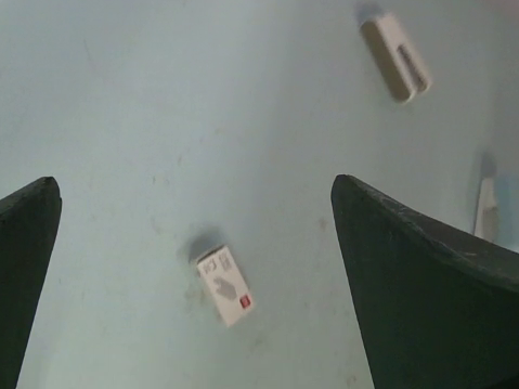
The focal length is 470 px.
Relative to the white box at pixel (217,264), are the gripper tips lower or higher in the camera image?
higher
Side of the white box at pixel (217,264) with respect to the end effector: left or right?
right
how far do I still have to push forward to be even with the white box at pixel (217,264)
75 millimeters
